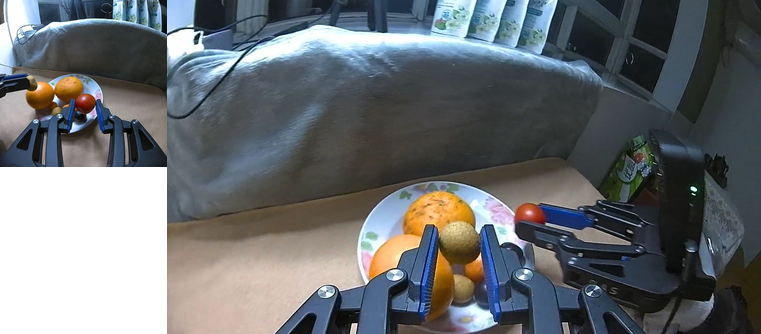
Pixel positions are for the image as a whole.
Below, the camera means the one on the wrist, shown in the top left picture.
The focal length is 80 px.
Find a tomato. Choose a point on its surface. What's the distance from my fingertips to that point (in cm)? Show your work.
Where the fingertips would meet: at (85, 102), depth ~ 12.9 cm
Tomato: at (85, 103), depth ~ 10.8 cm
Forward = object depth - fingertip depth = 10.8 - 12.9 = -2.1 cm
Right of the fingertips ~ 0.1 cm
Down from the fingertips ~ -0.5 cm
Distance = sqrt(forward**2 + right**2 + down**2) = sqrt((-2.1)**2 + 0.1**2 + (-0.5)**2) = 2.2 cm
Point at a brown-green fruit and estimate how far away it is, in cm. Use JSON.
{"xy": [32, 83], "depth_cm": 10.6}
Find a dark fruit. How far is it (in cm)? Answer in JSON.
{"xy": [80, 116], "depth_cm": 13.8}
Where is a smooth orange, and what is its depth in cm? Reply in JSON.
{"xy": [40, 95], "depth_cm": 14.2}
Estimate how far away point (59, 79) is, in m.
0.247
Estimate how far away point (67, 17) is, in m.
0.750
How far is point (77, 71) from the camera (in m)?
0.265
